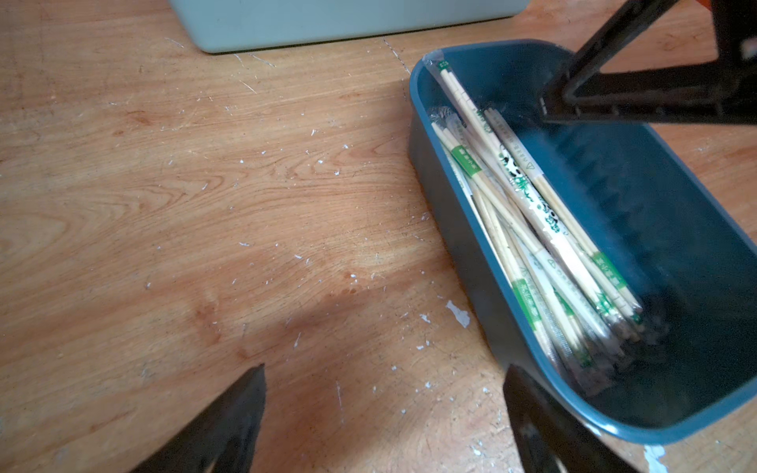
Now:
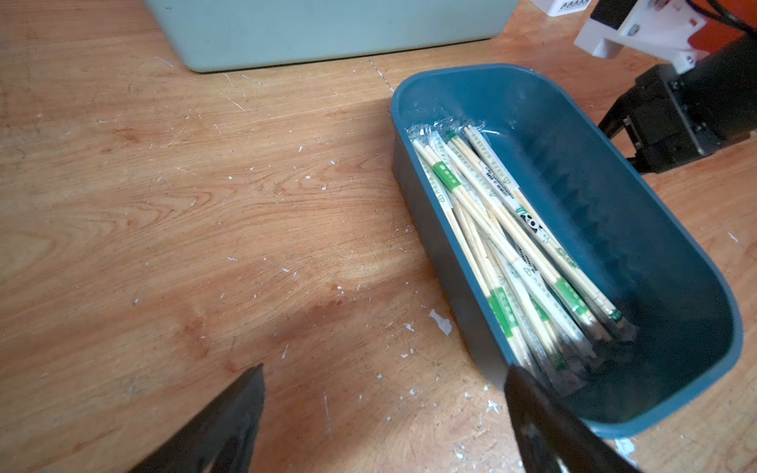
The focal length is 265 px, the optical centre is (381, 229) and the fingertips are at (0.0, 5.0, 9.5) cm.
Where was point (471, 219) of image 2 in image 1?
[492, 207]
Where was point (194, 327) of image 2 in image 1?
[206, 312]
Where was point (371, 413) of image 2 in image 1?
[385, 405]
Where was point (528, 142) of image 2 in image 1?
[553, 126]
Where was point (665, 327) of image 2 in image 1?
[703, 325]
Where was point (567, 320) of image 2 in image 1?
[594, 315]
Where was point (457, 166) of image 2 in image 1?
[477, 151]
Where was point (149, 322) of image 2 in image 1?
[162, 306]
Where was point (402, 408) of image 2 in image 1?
[417, 401]
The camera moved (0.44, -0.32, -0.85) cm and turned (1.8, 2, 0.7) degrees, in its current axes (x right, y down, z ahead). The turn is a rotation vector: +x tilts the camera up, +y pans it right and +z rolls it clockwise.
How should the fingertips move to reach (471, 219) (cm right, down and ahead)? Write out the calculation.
Same point in image 1: (492, 207)
Lens distortion: small, but non-square pixels can throw off triangulation
Depth ≈ 22.2 cm
Right of the camera = (x − centre x) × depth ÷ focal length = (471 − 381) × 22.2 ÷ 265 = 7.5 cm
Down from the camera = (y − centre y) × depth ÷ focal length = (219 − 229) × 22.2 ÷ 265 = -0.8 cm
Offset = (right, down, depth) − fingertips = (7.5, -0.8, 22.2) − (0.0, 5.0, 9.5) = (7.5, -5.8, 12.7) cm
If I closed now, would that point be between the fingertips? no
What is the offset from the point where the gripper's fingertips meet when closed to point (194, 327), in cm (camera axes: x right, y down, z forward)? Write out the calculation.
Same point in image 1: (206, 312)
Lens distortion: small
Without the rotation = (206, 312) rotated by (-1.8, -2, -0.7) degrees = (192, 326)
Disparity in x = 192 − 194 = -2 px, too small to triangulate
Depth ≈ 17.1 cm
Right of the camera ≈ -12.1 cm
Down from the camera ≈ 5.9 cm
Offset = (right, down, depth) − fingertips = (-12.1, 5.9, 17.1) − (0.0, 5.0, 9.5) = (-12.1, 0.9, 7.6) cm
If I closed now, would that point be between the fingertips? no
